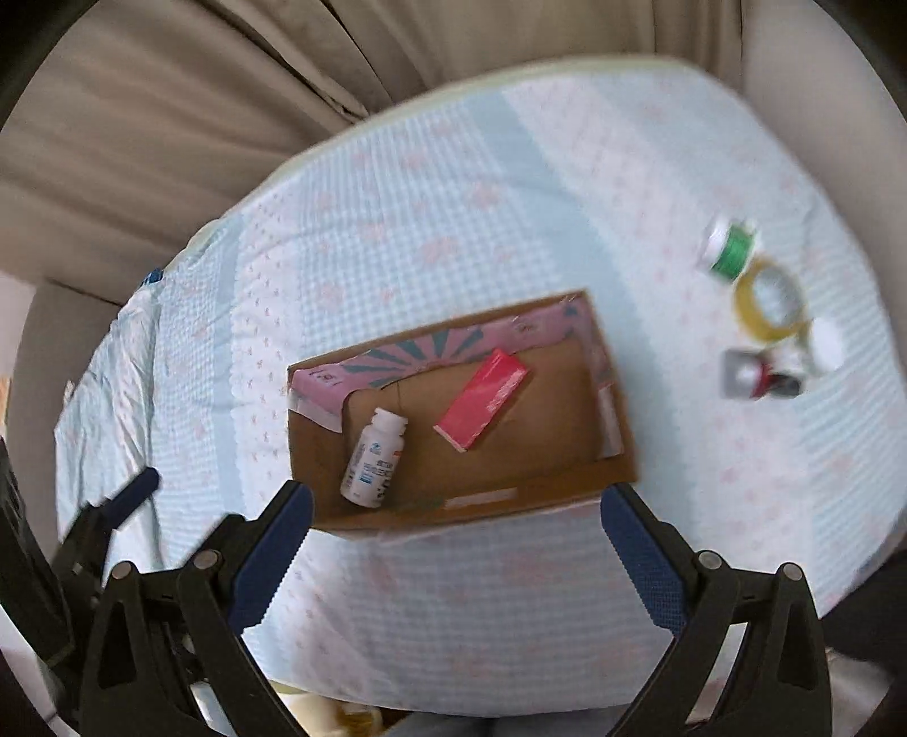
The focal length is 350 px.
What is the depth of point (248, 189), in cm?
68.1
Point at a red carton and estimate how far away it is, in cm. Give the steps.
Pixel: (482, 399)
Edge pixels: (449, 442), (515, 356)
Apparent size = sqrt((515 - 449)**2 + (442 - 356)**2) = 108 px
Physical size ~ 10.6 cm
Distance = focal length * physical size / apparent size = 350 * 10.6 / 108 = 34.4 cm
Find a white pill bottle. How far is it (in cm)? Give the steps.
Pixel: (374, 459)
Edge pixels: (353, 451), (396, 466)
Apparent size = sqrt((396 - 353)**2 + (466 - 451)**2) = 46 px
Physical size ~ 4.9 cm
Distance = focal length * physical size / apparent size = 350 * 4.9 / 46 = 37.3 cm
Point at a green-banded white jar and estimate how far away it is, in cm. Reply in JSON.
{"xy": [728, 247], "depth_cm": 27.0}
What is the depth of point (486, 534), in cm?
34.7
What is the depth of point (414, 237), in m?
0.448
